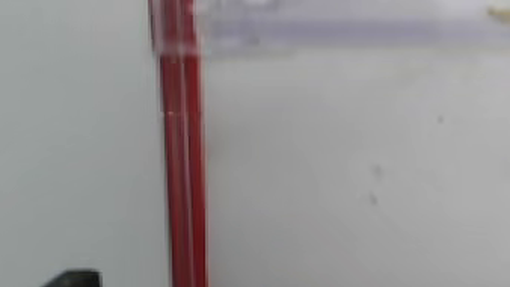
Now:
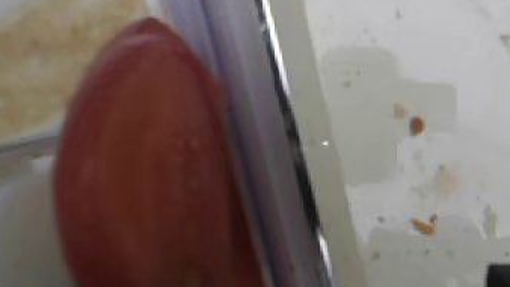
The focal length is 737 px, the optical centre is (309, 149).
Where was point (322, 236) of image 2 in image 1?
out of view
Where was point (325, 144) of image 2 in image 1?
out of view
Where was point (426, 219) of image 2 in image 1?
out of view
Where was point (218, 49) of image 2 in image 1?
out of view
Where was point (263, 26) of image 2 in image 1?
out of view
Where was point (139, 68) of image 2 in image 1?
out of view
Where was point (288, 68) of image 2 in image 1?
out of view
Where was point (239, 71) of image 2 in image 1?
out of view
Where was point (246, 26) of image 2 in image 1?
out of view
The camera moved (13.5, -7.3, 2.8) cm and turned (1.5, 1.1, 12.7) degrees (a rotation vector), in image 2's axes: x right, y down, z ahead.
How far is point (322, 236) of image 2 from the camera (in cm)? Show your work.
Same point in image 1: out of view, so can't triangulate
Depth: about 17.6 cm
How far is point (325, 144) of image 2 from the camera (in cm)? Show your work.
Same point in image 1: out of view, so can't triangulate
Depth: about 17.1 cm
